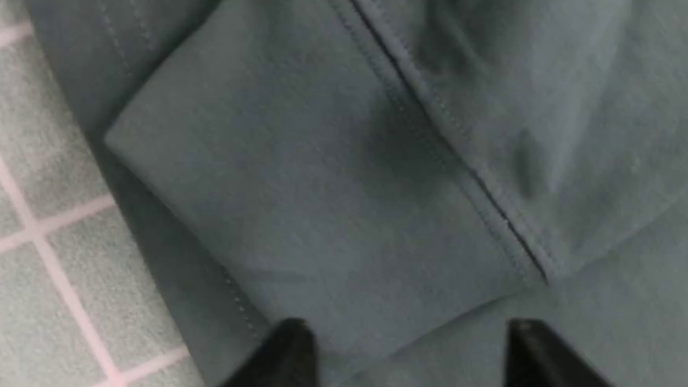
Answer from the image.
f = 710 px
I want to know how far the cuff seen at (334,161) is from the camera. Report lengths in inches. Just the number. 6.5
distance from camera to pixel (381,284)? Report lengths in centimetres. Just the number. 17.2
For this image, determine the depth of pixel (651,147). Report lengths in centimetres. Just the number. 17.1
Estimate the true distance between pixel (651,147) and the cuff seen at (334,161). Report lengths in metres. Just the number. 0.079
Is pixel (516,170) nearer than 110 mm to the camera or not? No.
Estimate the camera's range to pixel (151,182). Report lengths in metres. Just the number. 0.163
